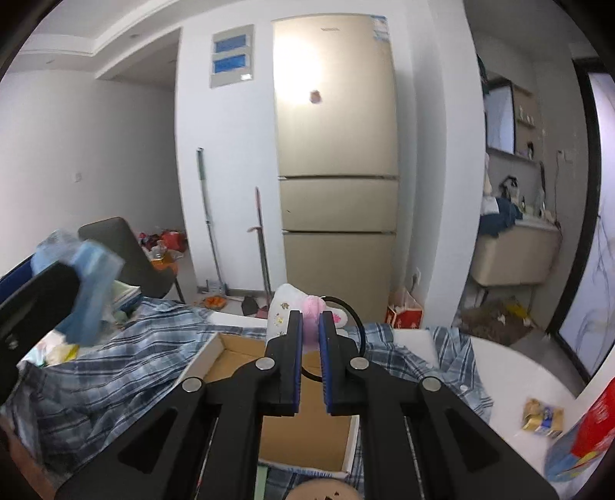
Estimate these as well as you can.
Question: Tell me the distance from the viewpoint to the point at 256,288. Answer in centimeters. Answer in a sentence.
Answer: Seen from the camera, the point at 256,288 lies at a depth of 185.4 centimeters.

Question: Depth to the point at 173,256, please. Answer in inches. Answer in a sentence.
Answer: From where the picture was taken, the point at 173,256 is about 102.2 inches away.

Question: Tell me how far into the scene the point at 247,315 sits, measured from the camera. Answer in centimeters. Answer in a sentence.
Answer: Measured from the camera, the point at 247,315 is 165.0 centimeters away.

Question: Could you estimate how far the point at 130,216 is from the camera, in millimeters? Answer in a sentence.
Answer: In this image, the depth of the point at 130,216 is roughly 2315 millimeters.

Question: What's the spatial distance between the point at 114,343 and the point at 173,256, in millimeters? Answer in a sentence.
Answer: A string stretched from the point at 114,343 to the point at 173,256 would measure 2626 millimeters.

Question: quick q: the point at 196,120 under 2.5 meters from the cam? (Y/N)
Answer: Y

